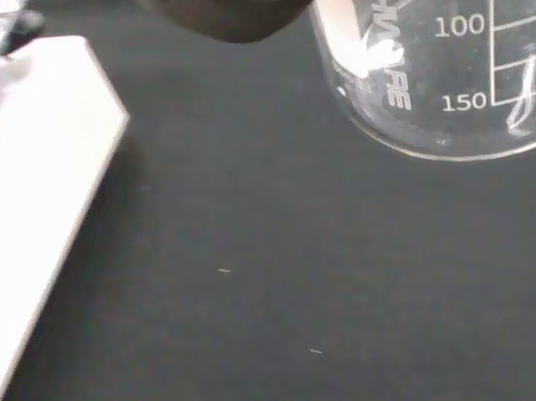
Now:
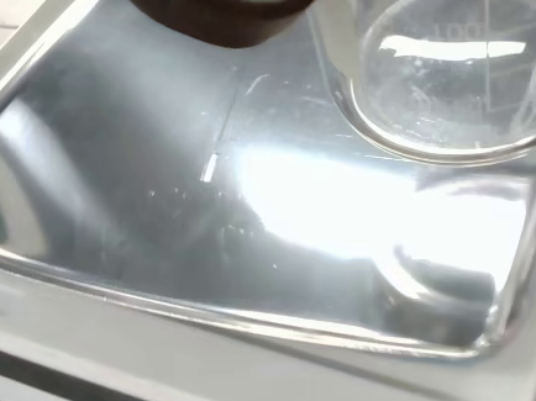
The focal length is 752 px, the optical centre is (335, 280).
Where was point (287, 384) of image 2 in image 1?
out of view
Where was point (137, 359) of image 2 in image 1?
out of view
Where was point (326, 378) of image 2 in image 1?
out of view
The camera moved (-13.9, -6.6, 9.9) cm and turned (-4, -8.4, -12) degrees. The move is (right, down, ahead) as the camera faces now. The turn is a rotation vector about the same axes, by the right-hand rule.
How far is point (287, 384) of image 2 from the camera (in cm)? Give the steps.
Match in image 1: out of view, so can't triangulate
Depth ≈ 18.1 cm
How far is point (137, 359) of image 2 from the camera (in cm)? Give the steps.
Match in image 1: out of view, so can't triangulate
Depth ≈ 19.4 cm
